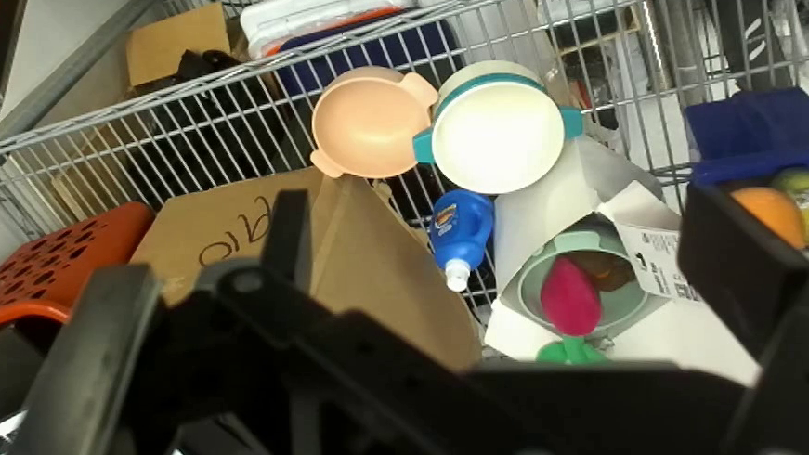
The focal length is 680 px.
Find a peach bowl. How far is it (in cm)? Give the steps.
Position in the image: (370, 128)
Opposite edges: (312, 118), (428, 127)
Size in the image = √((428 - 312)² + (127 - 118)²) = 116 px
Real size ≈ 11.9 cm
Distance = focal length × real size / size in the image = 680 × 11.9 / 116 = 69.8 cm
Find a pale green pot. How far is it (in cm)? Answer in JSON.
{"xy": [624, 311], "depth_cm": 65.3}
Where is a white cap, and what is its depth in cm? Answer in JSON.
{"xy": [456, 275], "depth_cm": 68.7}
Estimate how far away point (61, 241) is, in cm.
85.6
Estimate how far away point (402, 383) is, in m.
0.083
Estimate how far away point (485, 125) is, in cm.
66.5
